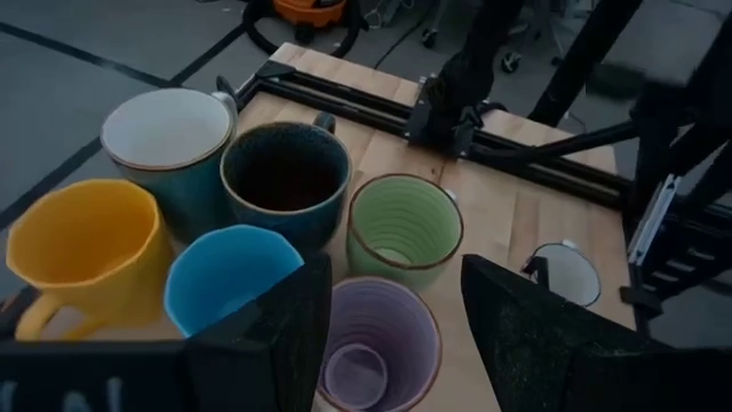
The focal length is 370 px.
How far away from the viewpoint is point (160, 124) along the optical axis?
28.7 centimetres

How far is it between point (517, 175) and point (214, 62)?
2123 mm

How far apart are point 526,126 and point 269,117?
53.3 cm

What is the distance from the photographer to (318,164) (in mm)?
330

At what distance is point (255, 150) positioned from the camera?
0.308m

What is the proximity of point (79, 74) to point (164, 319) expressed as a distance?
2327 mm

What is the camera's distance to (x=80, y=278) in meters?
0.276

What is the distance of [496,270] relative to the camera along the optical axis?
92 mm

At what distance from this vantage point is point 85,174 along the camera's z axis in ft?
5.270

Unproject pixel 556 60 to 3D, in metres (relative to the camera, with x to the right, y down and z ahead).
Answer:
(1.467, -1.166, 2.868)

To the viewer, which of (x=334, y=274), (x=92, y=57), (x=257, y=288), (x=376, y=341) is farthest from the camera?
(x=92, y=57)

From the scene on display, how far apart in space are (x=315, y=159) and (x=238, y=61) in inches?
88.95

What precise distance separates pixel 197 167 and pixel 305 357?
0.234 metres

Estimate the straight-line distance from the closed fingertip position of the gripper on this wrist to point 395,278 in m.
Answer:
0.160

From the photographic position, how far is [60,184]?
5.100ft

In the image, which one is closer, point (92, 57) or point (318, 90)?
point (318, 90)

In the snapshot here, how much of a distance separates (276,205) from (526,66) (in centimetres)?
289.9

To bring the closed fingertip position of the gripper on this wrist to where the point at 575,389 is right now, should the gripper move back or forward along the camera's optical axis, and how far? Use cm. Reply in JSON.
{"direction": "back", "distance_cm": 5.1}

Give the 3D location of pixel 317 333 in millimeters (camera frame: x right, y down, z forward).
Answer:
(-12, 29, 88)

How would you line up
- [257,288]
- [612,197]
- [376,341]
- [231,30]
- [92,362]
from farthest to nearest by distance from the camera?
[231,30] → [612,197] → [257,288] → [376,341] → [92,362]

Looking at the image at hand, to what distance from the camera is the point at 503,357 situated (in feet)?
0.265

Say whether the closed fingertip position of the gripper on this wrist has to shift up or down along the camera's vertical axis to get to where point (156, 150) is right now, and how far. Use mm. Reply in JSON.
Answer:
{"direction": "up", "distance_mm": 62}

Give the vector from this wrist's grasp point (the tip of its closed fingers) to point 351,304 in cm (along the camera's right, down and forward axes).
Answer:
(-2.2, 4.7, 14.5)

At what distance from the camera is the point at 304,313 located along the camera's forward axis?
0.075 metres

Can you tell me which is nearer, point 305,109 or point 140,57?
point 305,109

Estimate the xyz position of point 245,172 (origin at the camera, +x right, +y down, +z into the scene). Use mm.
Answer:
(-102, -31, 306)

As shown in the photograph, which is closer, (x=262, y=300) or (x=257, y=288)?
(x=262, y=300)
